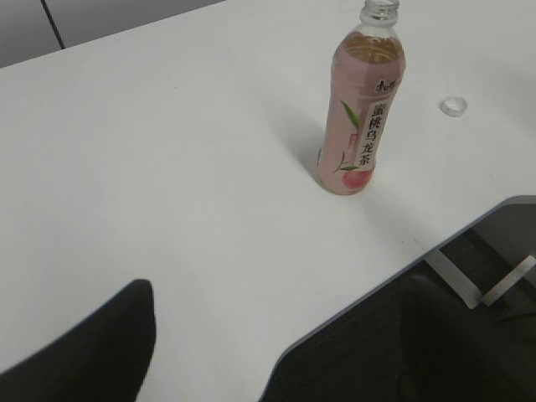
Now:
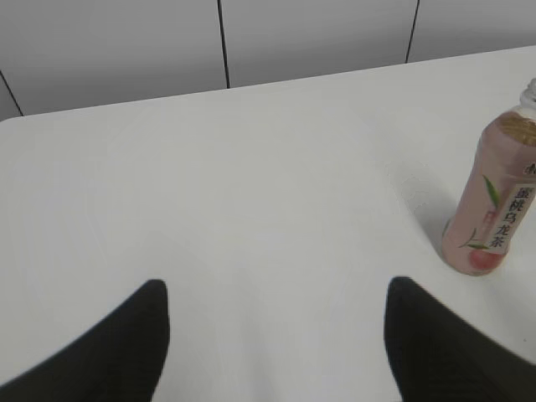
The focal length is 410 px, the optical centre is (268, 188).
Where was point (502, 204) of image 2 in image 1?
[362, 125]
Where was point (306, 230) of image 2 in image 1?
[185, 192]
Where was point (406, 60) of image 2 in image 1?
out of view
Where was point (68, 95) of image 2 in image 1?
out of view
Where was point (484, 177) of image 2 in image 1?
[342, 102]
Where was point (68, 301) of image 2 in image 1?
out of view
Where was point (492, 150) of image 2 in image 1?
[344, 74]
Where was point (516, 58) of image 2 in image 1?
out of view
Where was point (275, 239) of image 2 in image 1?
[153, 209]
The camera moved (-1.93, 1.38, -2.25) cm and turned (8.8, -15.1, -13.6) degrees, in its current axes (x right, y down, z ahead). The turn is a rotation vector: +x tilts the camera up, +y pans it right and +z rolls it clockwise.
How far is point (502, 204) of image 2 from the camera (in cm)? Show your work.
Match in image 1: (362, 125)
Lens distortion: small
Corrected for the turn = (362, 125) rotated by (-8.8, 15.1, 13.6) degrees = (490, 225)
Disparity in y = 225 - 204 = 21 px
Pixels from centre = 225 - 188 = 37 px
Depth = (focal length · move down - pixels from centre · move ahead) / disparity = (410 · 1.38 - 37 · (-2.25)) / 21 = (565.8 - (-83.25)) / 21 = 649.05 / 21 = 30.9 cm
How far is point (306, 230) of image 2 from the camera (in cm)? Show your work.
Match in image 1: (185, 192)
Lens distortion: small
Corrected for the turn = (185, 192) rotated by (-8.8, 15.1, 13.6) degrees = (287, 248)
Disparity in x = 287 - 306 = -19 px
Pixels from centre = 287 - 268 = 19 px
Depth = (focal length · move right - pixels from centre · move ahead) / disparity = (410 · (-1.93) - 19 · (-2.25)) / (-19) = (-791.3 - (-42.75)) / (-19) = -748.55 / (-19) = 39.4 cm
